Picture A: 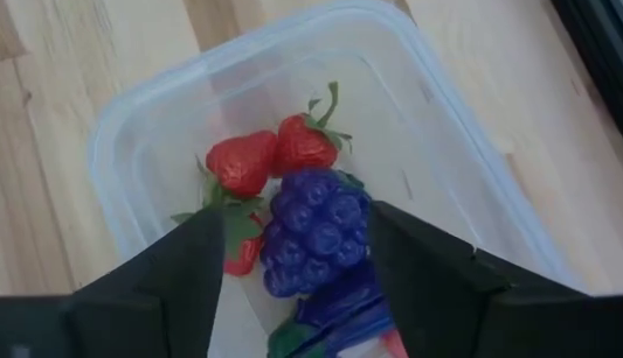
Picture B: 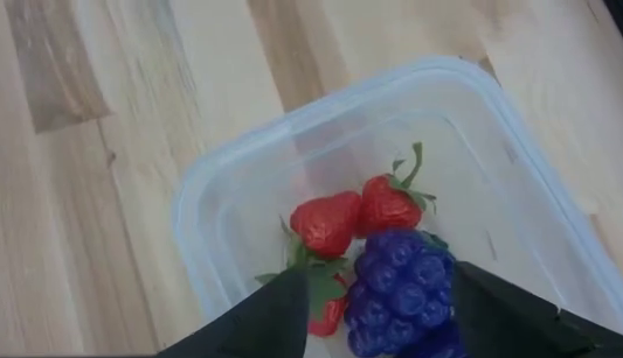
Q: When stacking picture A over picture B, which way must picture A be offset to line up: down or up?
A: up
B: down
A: B
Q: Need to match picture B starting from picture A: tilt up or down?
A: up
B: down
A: A
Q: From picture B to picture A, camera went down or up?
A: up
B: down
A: B
